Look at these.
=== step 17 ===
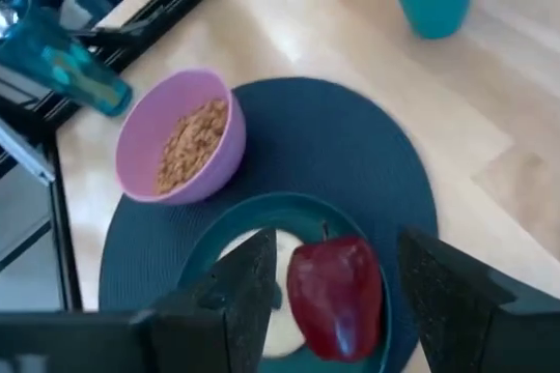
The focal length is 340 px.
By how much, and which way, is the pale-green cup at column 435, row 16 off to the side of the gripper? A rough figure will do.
right 4 inches
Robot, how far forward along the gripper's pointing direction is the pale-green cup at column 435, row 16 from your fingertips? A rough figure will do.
approx. 10 inches
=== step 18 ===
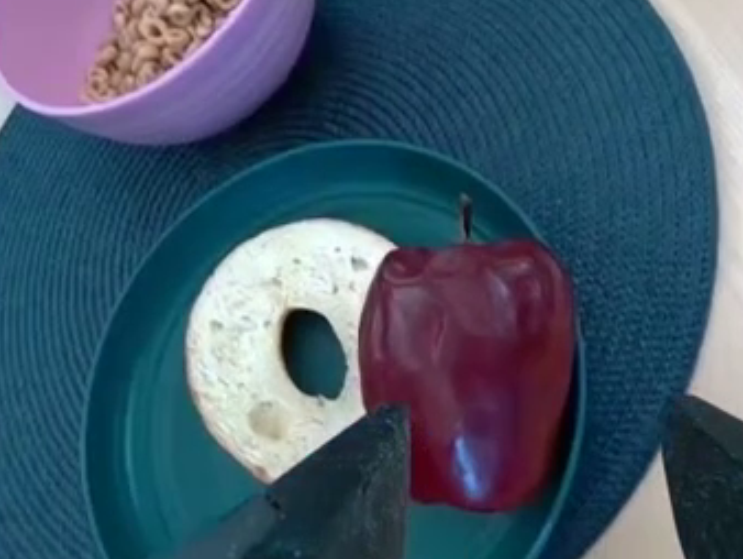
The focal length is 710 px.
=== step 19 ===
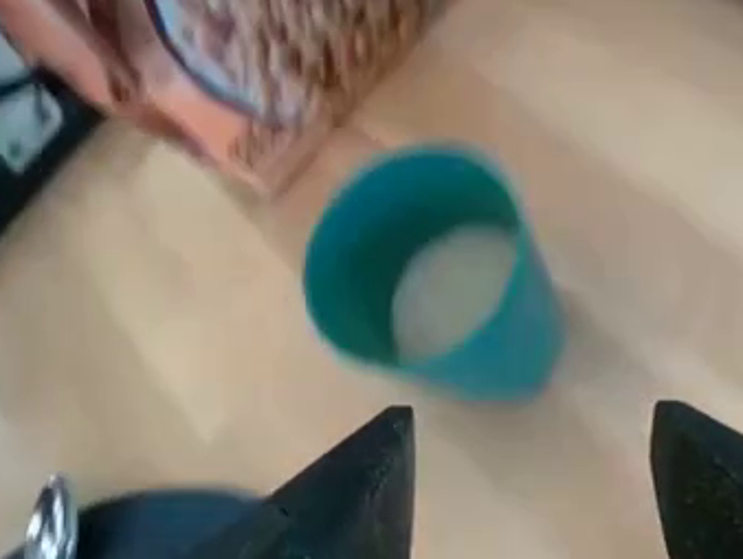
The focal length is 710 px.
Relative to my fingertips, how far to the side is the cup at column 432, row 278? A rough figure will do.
left 1 inch
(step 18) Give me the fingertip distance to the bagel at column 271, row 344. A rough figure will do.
approx. 7 inches
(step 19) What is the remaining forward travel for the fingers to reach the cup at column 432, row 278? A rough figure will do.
approx. 7 inches
